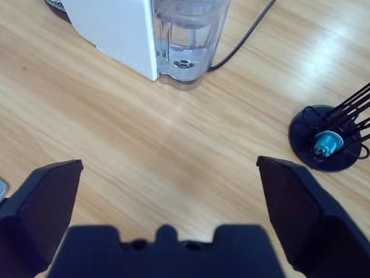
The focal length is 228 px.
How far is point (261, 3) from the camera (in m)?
0.42
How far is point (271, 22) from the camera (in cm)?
41.1
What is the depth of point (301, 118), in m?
0.36
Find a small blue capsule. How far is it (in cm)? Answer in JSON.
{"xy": [326, 142], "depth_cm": 31.6}
